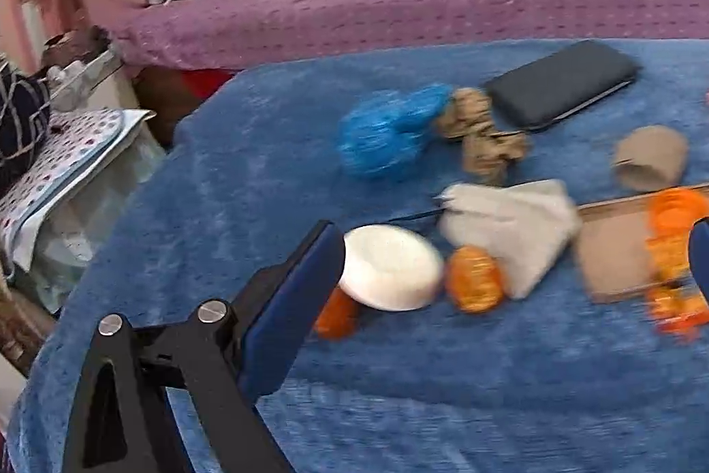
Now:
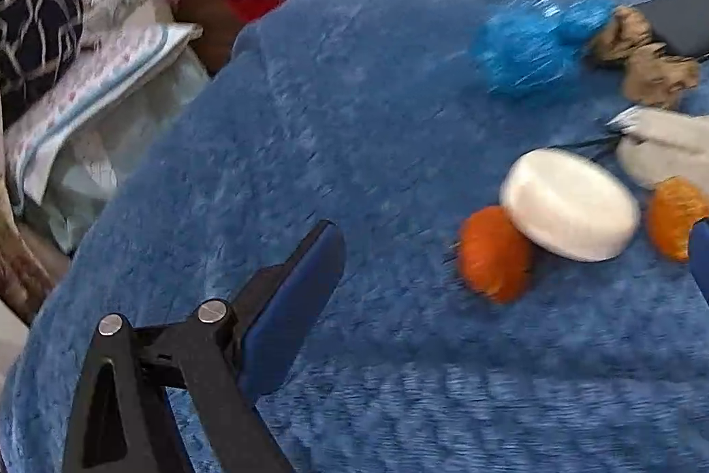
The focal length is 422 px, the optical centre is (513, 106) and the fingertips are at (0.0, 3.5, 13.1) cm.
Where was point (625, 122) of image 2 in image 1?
[446, 196]
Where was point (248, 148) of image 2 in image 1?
[180, 228]
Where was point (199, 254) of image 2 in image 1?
[148, 306]
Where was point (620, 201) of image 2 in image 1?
[425, 265]
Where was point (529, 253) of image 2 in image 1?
[354, 304]
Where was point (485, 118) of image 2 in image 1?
[345, 198]
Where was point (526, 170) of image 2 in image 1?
[349, 245]
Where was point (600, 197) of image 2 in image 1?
[406, 263]
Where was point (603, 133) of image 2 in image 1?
[433, 206]
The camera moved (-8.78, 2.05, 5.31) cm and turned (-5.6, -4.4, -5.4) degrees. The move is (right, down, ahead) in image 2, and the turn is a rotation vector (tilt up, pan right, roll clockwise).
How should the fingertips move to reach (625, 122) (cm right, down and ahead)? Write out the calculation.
Match in image 1: (446, 196)
Lens distortion: small
Without the rotation = (446, 196) rotated by (5.6, 4.4, 5.4) degrees = (474, 148)
Parallax in x = 474 - 625 = -151 px
Pixels from centre = 474 - 513 = -39 px
Depth = (focal length · move right - pixels from centre · move ahead) / parallax = (422 · (-8.78) - (-39) · 5.31) / (-151) = (-3705.16 - (-207.09)) / (-151) = -3498.07 / (-151) = 23.2 cm
Right of the camera = (x - centre x) · depth / focal length = (625 - 513) · 23.2 / 422 = 6.2 cm
Down from the camera = (y - centre y) · depth / focal length = (122 - 106) · 23.2 / 422 = 0.9 cm
Offset = (right, down, depth) - fingertips = (6.2, 0.9, 23.2) - (0.0, 3.5, 13.1) = (6.2, -2.6, 10.1) cm
Is that point where the fingertips would close? no
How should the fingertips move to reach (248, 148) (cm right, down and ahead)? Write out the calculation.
Match in image 1: (180, 228)
Lens distortion: too large to triangulate
Estimated depth ≈ 21.5 cm
Right of the camera ≈ -15.9 cm
Down from the camera ≈ 2.5 cm
Offset = (right, down, depth) - fingertips = (-15.9, 2.5, 21.5) - (0.0, 3.5, 13.1) = (-15.9, -1.0, 8.4) cm
Is that point where the fingertips would close? no
